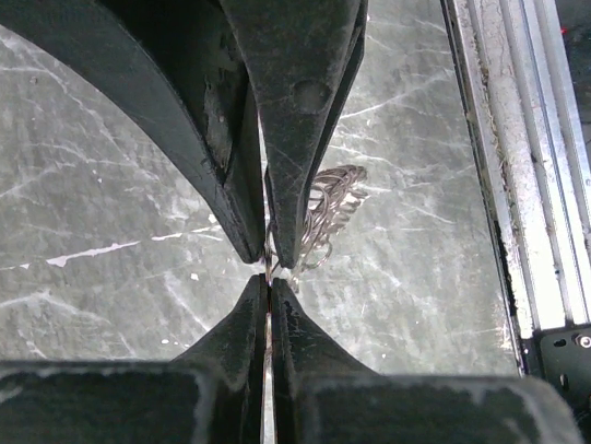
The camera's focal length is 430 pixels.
Query: Tell me the distance between the camera and the point at x=418, y=338. Measure in centimeters.
Result: 40.2
Query: What's the range from the camera to the point at x=179, y=237? Measure in centimeters.
Result: 41.6
Query: Is it the point at x=445, y=2 or the point at x=233, y=342 that's farther from the camera?
Result: point at x=445, y=2
Query: How far into the scene is the point at x=129, y=185, counting from the camera? Measure in centimeters.
Result: 42.1
